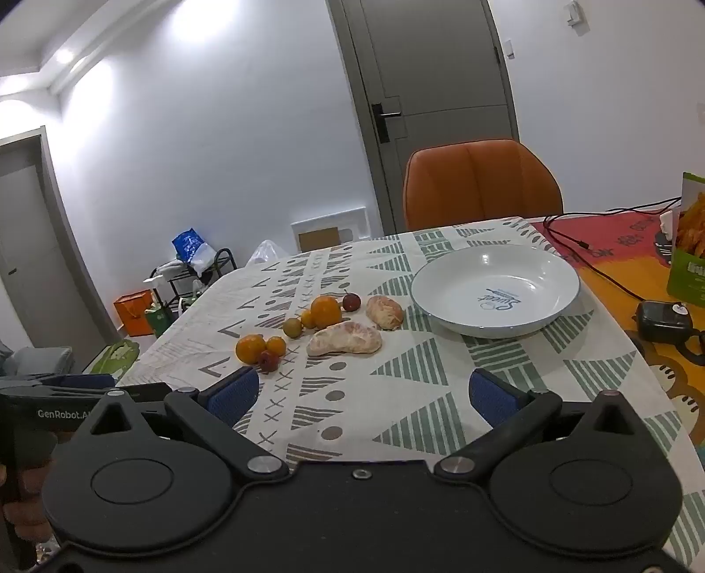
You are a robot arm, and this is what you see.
Q: From where this photo was taken, how far away is the dark red fruit at x=269, y=360?
A: Roughly 36 cm.
Q: The empty white bowl at x=495, y=289 farther than the spot at x=594, y=325 by?
A: by 12 cm
Q: Give me the depth of the spot at x=186, y=293.
A: 209 cm.
Q: Tell me if the spot at x=196, y=275 is beyond 370 cm from the camera.
A: No.
Q: Of the spot at x=632, y=301 and the spot at x=423, y=112, which one is farther from the camera?
A: The spot at x=423, y=112 is farther.
